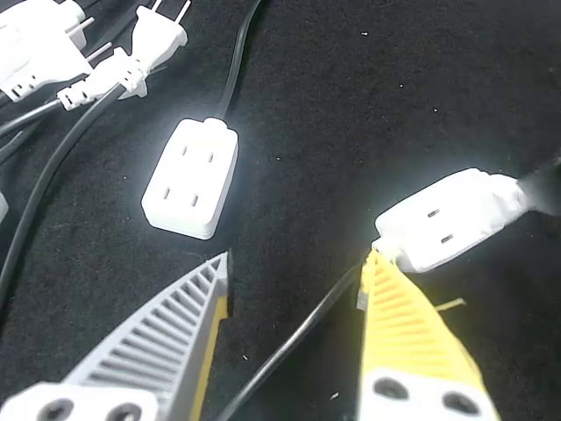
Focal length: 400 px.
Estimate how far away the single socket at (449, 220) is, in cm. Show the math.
True size ≈ 3.0 cm
Endpoints: (430, 185), (466, 251)
Size in the image = √((466 − 430)² + (251 − 185)²) = 75 px
Distance = focal length × true size / size in the image = 400 × 3.0 / 75 = 16.0 cm
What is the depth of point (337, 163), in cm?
19.7
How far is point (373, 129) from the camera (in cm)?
20.7
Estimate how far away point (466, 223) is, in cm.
15.9
